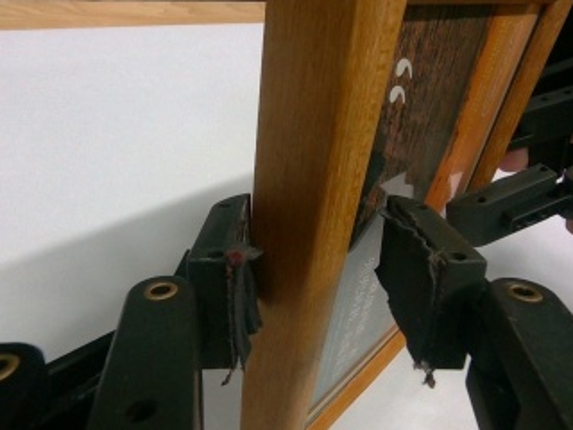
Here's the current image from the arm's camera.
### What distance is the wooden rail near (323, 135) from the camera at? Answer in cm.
around 6.8 cm

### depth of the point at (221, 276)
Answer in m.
around 0.073 m

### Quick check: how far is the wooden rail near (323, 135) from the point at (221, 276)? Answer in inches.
around 1.3 in

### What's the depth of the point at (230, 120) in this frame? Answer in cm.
around 29.4 cm

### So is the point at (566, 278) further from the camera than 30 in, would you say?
no

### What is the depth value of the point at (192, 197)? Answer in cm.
around 23.2 cm

